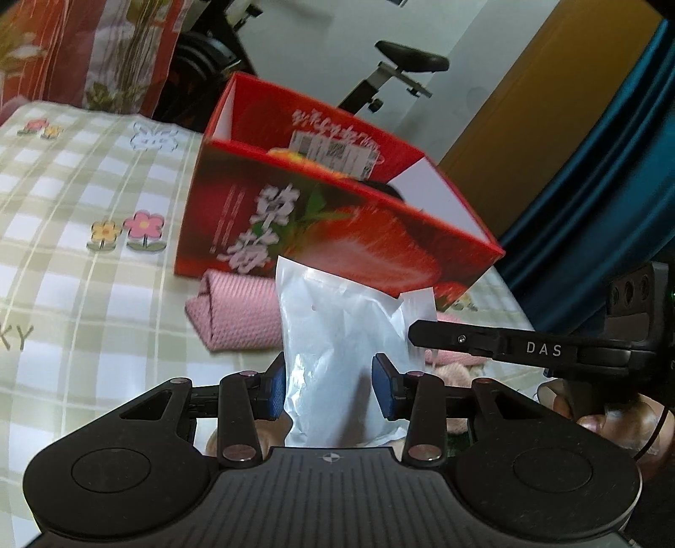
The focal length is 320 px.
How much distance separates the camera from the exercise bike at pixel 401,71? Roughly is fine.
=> 33in
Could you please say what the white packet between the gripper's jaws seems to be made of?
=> It seems to be made of thin, shiny plastic.
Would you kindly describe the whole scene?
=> A black two-jawed gripper is positioned around a shiny white packet above a table with a checked, flower-decorated covering. Behind the packet are a pink textured cloth and a tilted red box with a strawberry picture on it. In the background there are an exercise bike, a pale wall and a blue-green curtain.
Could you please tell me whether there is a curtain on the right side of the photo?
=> Yes, there is.
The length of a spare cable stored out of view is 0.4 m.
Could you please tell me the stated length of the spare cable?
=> 0.4 m
